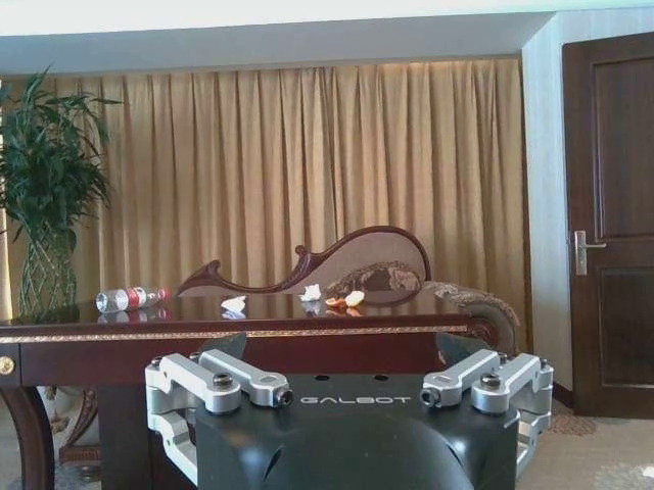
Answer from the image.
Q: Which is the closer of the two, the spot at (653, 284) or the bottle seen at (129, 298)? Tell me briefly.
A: The bottle seen at (129, 298), it seems.
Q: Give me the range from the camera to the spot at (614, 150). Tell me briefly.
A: The camera is 209cm from the spot at (614, 150).
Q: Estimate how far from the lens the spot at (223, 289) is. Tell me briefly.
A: The depth is 252cm.
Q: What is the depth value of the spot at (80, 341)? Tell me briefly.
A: Estimated at 97cm.
